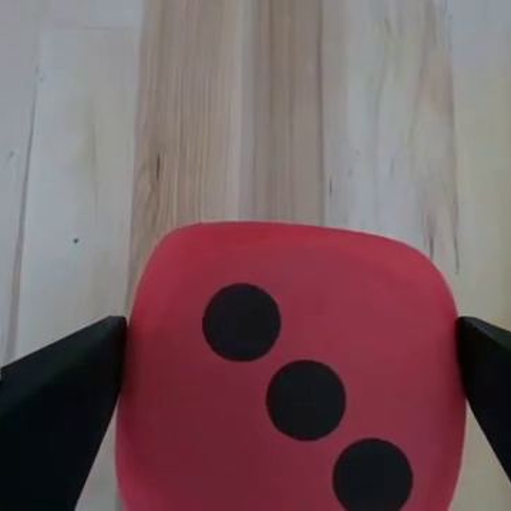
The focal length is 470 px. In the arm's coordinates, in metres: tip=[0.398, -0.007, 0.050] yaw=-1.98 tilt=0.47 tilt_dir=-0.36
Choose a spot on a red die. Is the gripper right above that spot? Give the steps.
Red die: at (293, 409)
Spot straight below the gripper: (294, 334)
Gap right in the picture: about -0.001 m
Gap up in the picture: about -0.016 m
Picture right, in the arm's axes = (cos(yaw), sin(yaw)) = (cos(-1.98), sin(-1.98)) = (-0.398, -0.917)
Picture up, in the arm's axes = (-sin(yaw), cos(yaw)) = (0.917, -0.398)
Move = gap right * picture right + gap up * picture up = -0.001 * (-0.398, -0.917) + (-0.016) * (0.917, -0.398) = (-0.014, 0.007) m
Goal = tip + move = (0.398, -0.007) + (-0.014, 0.007) = (0.384, 0.000) m
Distance to move = sqrt((-0.014)^2 + 0.007^2) = 0.016 m
Lined up (within 0.02 m)? 0.016 < 0.02, so yes
